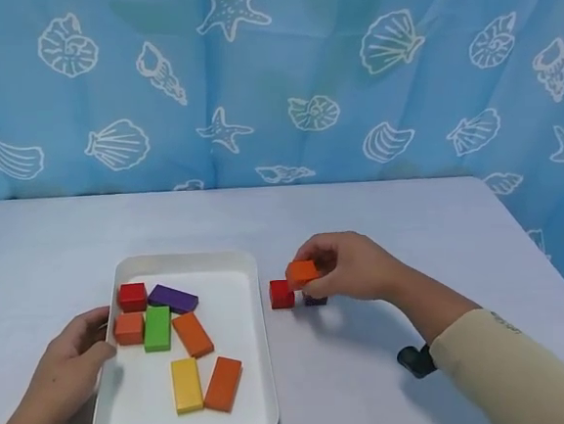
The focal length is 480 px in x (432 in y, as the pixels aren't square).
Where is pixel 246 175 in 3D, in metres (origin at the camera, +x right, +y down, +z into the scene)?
(-0.060, -0.068, 0.818)

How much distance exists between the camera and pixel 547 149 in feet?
2.756

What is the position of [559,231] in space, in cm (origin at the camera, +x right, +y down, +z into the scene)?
(46.4, 3.6, 83.5)

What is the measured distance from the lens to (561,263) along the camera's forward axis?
840 mm

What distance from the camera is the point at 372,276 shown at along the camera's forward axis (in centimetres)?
54.0

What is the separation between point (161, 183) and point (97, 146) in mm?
131

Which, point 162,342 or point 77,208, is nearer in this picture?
point 162,342

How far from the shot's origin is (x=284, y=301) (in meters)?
0.654

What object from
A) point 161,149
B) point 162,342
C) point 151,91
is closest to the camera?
point 162,342

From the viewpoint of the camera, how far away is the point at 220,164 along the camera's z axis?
2.616ft

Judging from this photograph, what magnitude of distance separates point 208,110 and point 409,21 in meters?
0.314

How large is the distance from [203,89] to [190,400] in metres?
0.439

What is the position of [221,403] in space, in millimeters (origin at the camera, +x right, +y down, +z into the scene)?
(-67, 233, 540)

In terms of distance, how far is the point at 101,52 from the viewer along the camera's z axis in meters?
0.624

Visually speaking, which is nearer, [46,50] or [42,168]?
[46,50]

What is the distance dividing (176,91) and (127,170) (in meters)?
0.180

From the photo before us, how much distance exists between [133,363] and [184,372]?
0.206 feet

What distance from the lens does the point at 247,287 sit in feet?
2.155

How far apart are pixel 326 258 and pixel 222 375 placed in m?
0.198

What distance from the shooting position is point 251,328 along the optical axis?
2.007 feet

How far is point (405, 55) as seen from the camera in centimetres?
70.2

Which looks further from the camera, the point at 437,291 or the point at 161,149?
the point at 161,149

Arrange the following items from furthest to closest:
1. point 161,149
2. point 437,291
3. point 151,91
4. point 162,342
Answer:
point 161,149, point 151,91, point 162,342, point 437,291
